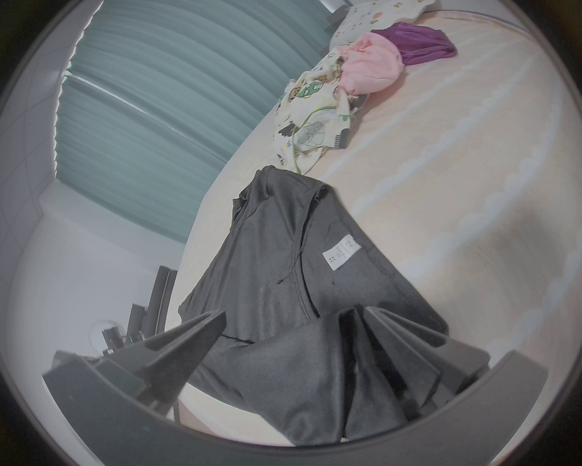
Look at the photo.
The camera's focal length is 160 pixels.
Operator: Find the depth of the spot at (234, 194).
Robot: 50.1 cm.
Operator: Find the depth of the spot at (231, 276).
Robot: 27.4 cm.
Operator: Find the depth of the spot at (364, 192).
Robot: 15.0 cm.
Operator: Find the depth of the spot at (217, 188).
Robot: 89.5 cm.
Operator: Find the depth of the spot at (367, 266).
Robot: 11.9 cm.
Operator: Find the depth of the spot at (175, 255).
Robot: 204.3 cm.
